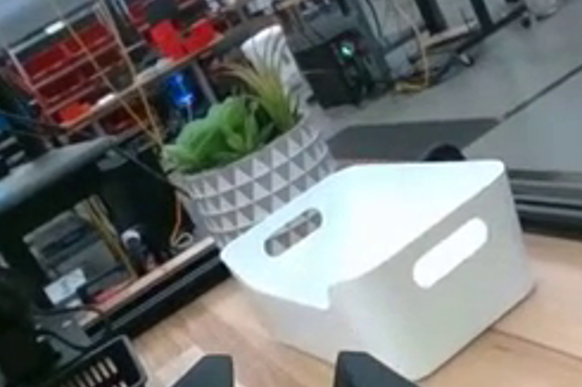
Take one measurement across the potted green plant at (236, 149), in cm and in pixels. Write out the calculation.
Physical size ≈ 13.6 cm
Endpoints: (181, 187), (299, 108)
Size in pixels = √((299 − 181)² + (187 − 108)²) = 142 px
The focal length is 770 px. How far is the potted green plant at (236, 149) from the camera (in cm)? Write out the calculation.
Depth = focal length × physical size / size in pixels = 770 × 13.6 / 142 = 73.7 cm
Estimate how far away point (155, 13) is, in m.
3.91
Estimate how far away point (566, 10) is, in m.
4.10
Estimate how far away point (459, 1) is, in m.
4.20
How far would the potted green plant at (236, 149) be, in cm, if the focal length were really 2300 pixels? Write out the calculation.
Depth = focal length × physical size / size in pixels = 2300 × 13.6 / 142 = 220.3 cm
